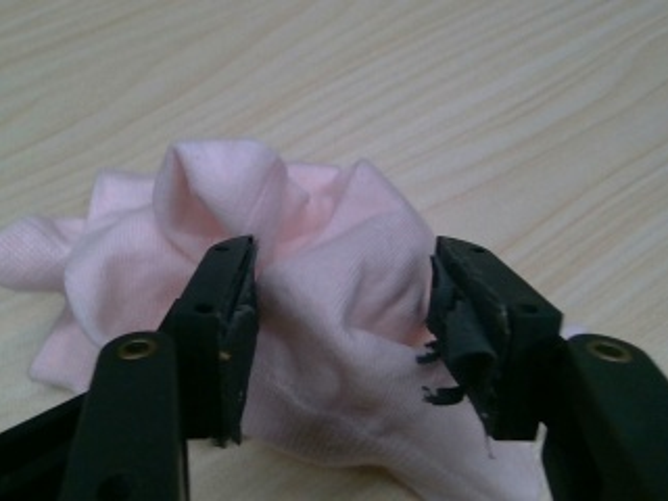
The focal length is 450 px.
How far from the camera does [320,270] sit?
97mm

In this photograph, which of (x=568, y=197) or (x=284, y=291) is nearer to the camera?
(x=284, y=291)

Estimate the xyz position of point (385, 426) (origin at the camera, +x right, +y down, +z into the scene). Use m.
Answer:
(0.011, 0.038, 0.097)

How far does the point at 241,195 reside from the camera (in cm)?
10.1

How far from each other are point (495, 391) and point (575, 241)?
4.10 inches

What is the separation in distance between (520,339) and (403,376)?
2.9cm

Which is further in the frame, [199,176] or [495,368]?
[199,176]

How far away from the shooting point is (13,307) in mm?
143

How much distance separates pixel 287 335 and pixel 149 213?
4.6 centimetres

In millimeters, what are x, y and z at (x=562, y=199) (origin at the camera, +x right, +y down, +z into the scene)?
(81, -18, 166)

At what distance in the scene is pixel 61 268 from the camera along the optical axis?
109 millimetres

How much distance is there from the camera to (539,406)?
0.076 meters

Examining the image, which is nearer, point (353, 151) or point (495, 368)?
point (495, 368)

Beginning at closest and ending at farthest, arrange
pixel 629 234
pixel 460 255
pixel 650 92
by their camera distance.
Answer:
pixel 460 255 < pixel 629 234 < pixel 650 92

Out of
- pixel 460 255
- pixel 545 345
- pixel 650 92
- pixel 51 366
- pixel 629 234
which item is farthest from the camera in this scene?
pixel 650 92

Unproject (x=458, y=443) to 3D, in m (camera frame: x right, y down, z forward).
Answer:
(0.026, 0.041, 0.099)

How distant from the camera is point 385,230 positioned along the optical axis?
0.110 m

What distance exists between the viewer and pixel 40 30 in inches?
7.83

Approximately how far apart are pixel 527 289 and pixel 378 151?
0.343 ft

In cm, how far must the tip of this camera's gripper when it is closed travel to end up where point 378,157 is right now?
7.3

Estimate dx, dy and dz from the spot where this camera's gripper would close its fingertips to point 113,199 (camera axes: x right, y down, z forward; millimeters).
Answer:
(-68, -23, 16)

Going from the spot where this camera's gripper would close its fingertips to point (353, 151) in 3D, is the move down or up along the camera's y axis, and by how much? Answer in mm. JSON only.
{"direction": "up", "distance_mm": 45}

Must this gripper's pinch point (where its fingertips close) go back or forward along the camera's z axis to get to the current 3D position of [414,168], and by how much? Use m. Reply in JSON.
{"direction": "forward", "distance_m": 0.057}

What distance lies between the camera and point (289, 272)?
9.6 centimetres

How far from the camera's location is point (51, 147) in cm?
17.1

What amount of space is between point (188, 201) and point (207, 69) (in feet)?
0.356

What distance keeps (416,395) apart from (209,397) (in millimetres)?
45
